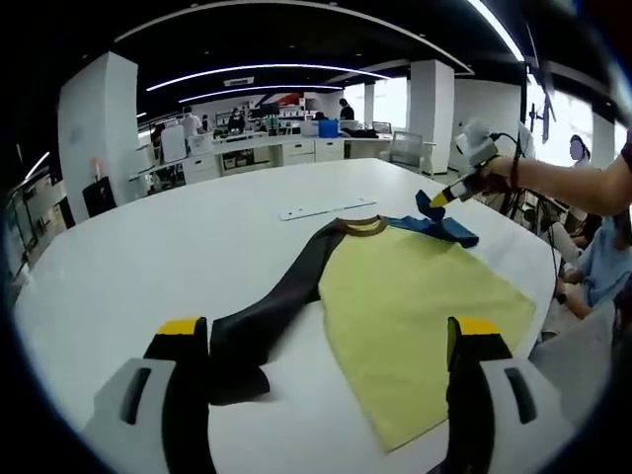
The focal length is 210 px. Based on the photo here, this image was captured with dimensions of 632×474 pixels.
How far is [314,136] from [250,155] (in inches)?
86.71

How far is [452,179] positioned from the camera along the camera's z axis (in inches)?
148.40

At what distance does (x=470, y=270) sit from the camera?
0.340m

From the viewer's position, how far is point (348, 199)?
64.4cm

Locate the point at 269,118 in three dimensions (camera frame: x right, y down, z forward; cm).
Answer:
(-144.4, -294.2, 465.4)

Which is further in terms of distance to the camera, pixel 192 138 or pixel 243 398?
pixel 192 138

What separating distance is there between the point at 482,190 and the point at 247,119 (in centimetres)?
574.0

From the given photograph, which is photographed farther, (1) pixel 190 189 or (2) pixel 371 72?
(2) pixel 371 72

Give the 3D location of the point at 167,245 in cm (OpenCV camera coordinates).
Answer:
(-41.1, 3.0, 43.0)

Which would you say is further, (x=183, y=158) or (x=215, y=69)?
(x=215, y=69)

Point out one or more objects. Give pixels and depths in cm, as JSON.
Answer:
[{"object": "black sleeve", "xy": [281, 312], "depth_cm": 25.3}]

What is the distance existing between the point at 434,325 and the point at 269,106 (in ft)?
19.049

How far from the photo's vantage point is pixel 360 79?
5351 mm

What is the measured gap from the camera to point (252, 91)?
5095mm

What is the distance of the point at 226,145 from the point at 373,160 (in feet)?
6.762

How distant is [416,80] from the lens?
338.6 centimetres

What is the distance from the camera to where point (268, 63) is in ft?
11.294

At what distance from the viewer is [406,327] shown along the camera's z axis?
25.2cm
